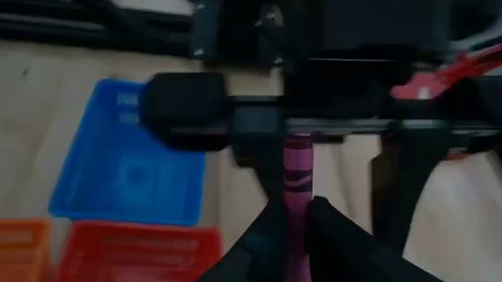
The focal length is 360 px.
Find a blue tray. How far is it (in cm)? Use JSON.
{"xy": [131, 181], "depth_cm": 35.1}
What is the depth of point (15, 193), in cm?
32.0
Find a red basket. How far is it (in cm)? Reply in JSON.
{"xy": [119, 254], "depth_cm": 29.1}
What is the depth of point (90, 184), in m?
0.320
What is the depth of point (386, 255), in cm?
6.9
